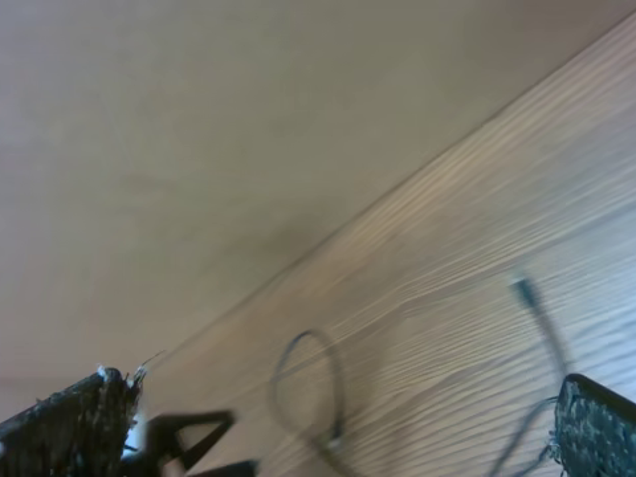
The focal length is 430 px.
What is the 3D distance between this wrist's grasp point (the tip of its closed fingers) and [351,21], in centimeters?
34.6

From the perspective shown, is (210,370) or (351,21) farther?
(210,370)

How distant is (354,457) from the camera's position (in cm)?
57.5

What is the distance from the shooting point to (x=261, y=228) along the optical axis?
0.636 m

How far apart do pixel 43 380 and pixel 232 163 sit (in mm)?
934

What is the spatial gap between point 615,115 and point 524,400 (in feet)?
0.963

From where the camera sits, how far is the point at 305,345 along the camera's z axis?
0.691 m

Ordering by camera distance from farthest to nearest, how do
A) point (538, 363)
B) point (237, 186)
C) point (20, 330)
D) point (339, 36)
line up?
point (20, 330), point (237, 186), point (538, 363), point (339, 36)

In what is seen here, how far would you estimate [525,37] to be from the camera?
0.401m

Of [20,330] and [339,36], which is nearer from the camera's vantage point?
[339,36]

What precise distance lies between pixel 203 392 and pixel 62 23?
2.517ft

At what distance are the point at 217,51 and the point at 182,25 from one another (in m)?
0.035

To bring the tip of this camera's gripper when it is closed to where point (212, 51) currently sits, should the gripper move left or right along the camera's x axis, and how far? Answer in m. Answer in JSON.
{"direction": "left", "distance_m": 0.095}

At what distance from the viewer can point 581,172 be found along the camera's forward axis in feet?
1.335

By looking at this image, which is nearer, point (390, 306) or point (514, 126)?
point (514, 126)

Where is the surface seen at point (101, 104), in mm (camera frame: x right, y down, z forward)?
(-195, -122, 401)

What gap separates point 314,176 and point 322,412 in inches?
13.64

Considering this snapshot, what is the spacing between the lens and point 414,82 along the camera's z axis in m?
0.432

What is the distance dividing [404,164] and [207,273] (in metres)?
0.383

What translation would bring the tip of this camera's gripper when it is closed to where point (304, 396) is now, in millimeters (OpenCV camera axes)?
(-27, 212, 578)

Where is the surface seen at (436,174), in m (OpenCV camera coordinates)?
(0.154, -0.083, 0.545)

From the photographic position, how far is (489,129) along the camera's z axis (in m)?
0.496

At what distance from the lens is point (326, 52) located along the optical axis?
1.265 ft

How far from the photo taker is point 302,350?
69.5 centimetres

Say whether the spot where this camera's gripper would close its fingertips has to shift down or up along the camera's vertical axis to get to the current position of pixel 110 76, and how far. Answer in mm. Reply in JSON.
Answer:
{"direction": "up", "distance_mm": 172}

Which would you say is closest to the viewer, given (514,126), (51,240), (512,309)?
(512,309)

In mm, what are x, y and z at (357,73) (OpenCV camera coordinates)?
(39, -159, 412)
